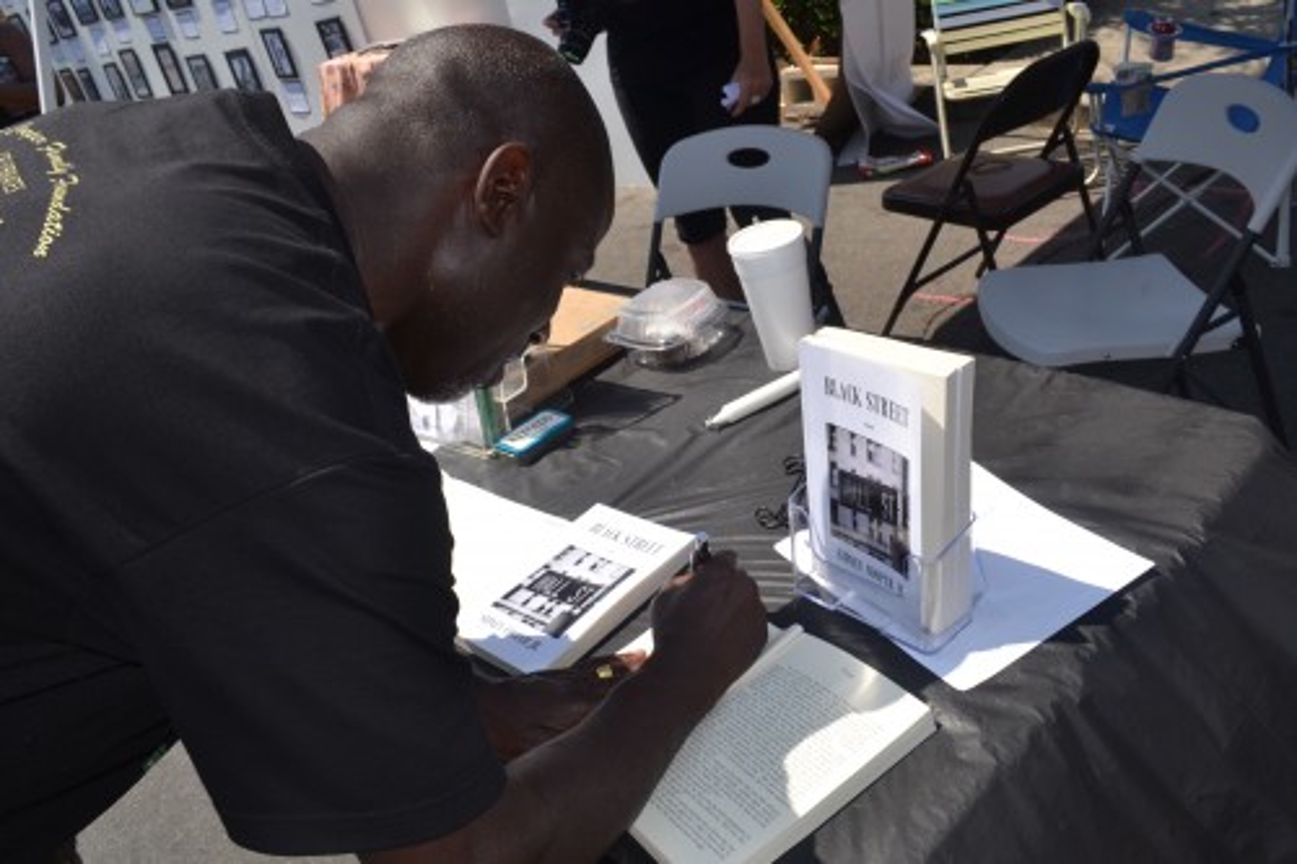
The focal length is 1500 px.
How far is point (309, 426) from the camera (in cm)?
76.4
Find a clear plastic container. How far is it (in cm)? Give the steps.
Location: (670, 323)
Endpoints: (608, 338), (725, 307)
Apparent size = √((725 − 608)² + (338 − 307)²) = 121 px
Actual size ≈ 11.8 cm
Distance from the camera = focal length × actual size / apparent size = 1500 × 11.8 / 121 = 146.3 cm
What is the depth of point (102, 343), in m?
0.756
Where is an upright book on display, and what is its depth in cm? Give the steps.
Location: (888, 481)
Endpoints: (870, 336), (911, 644)
Apparent size = √((911 − 870)² + (644 − 336)²) = 311 px
Actual size ≈ 20.3 cm
Distance from the camera = focal length × actual size / apparent size = 1500 × 20.3 / 311 = 97.9 cm
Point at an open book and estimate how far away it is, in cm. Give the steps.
Location: (779, 756)
Endpoints: (647, 849), (888, 678)
Apparent size = √((888 − 647)² + (849 − 678)²) = 296 px
Actual size ≈ 18.2 cm
Distance from the camera = focal length × actual size / apparent size = 1500 × 18.2 / 296 = 92.2 cm
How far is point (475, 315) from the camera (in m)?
0.999
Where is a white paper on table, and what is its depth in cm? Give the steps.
Location: (1020, 582)
Endpoints: (898, 644), (1101, 538)
Apparent size = √((1101 − 898)² + (644 − 538)²) = 229 px
Actual size ≈ 15.6 cm
Distance from the camera = focal length × actual size / apparent size = 1500 × 15.6 / 229 = 102.2 cm
